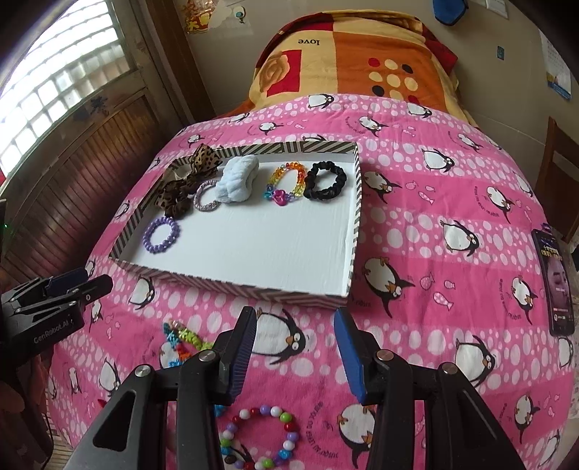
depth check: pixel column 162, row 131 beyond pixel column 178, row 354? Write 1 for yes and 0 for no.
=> 1
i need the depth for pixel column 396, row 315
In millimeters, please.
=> Somewhere near 179mm.
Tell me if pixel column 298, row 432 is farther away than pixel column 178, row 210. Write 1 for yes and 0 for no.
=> 0
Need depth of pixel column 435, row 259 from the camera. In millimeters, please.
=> 200mm or so.
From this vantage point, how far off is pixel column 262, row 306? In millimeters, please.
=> The depth is 208mm.
